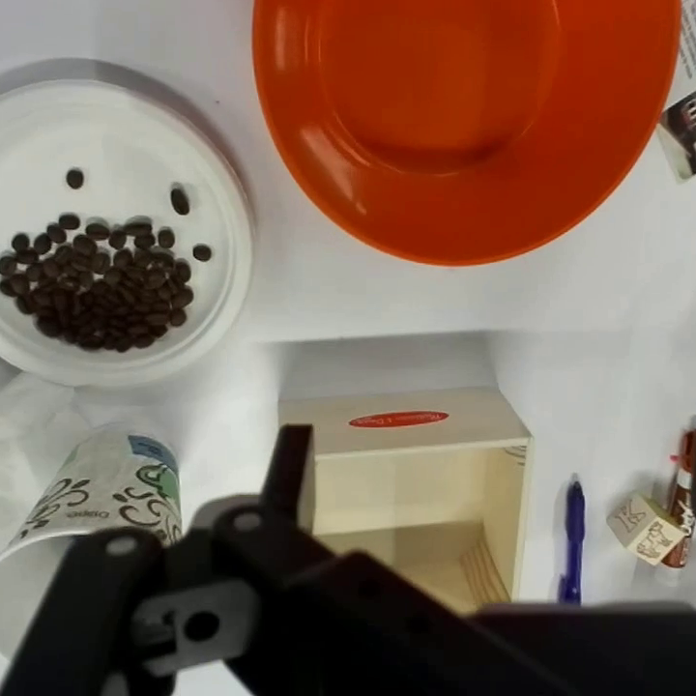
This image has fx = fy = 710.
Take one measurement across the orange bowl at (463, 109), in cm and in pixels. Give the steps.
Real size ~ 16.0 cm
Edge pixels: (271, 132), (652, 132)
Apparent size = 652 - 271 = 381 px
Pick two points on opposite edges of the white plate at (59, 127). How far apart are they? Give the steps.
Real size ~ 14.9 cm
Edge pixels: (36, 374), (144, 97)
Apparent size = sqrt((144 - 36)**2 + (374 - 97)**2) = 297 px
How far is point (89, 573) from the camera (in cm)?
10.1
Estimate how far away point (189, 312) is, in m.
0.37
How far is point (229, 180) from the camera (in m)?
0.33
